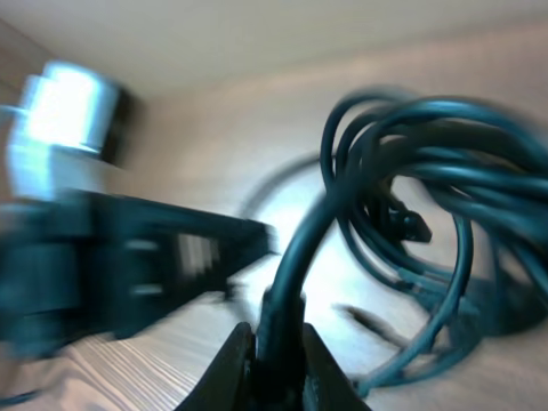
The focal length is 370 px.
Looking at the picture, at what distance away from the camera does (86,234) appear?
0.524 feet

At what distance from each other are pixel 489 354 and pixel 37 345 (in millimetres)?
352

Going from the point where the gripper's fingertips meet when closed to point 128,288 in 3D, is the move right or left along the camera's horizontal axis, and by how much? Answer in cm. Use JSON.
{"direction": "left", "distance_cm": 6.5}

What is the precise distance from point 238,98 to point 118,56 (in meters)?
0.27

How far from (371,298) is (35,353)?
33.8cm

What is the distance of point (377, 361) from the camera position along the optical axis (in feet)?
1.25

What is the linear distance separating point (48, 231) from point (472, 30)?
0.51 metres

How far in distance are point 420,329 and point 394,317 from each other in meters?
0.03

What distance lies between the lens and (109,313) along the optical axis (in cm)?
16.3

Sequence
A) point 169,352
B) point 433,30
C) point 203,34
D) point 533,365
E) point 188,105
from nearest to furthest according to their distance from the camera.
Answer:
1. point 533,365
2. point 433,30
3. point 169,352
4. point 203,34
5. point 188,105

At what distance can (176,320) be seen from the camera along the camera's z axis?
0.56m

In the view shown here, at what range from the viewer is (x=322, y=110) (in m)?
0.55

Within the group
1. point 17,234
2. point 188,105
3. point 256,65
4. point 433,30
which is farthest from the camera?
point 188,105

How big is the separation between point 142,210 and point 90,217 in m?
0.02

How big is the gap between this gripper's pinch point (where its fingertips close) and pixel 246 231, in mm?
92

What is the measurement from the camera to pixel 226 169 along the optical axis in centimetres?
62.5

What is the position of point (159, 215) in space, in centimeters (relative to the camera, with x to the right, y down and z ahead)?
(-5.3, 0.5, 17.3)

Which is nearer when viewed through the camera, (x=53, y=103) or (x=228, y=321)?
(x=53, y=103)

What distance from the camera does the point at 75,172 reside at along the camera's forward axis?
18.7 centimetres

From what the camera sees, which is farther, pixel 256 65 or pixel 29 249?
pixel 256 65

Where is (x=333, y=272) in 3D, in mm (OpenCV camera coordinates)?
(72, 80, 446)

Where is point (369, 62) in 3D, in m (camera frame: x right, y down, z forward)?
(0.138, -0.207, 0.531)

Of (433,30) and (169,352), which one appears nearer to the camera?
(433,30)

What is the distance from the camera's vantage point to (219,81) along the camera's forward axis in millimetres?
727

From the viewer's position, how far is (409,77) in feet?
1.58

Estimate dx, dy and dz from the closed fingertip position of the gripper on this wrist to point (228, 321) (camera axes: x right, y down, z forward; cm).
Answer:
(-6.2, 12.4, 41.3)

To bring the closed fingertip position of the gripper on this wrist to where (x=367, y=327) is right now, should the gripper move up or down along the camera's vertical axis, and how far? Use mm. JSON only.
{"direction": "down", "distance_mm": 98}
